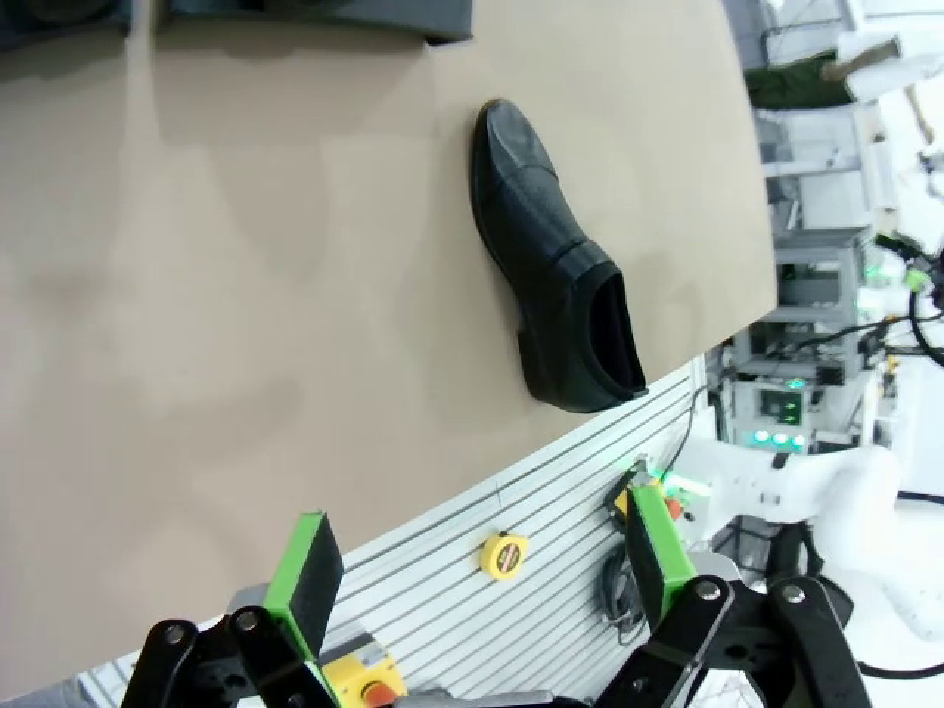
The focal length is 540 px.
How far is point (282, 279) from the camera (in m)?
0.338
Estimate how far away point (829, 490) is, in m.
0.674
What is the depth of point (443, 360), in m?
0.425
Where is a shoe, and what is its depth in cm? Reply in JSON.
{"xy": [561, 282], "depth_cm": 40.0}
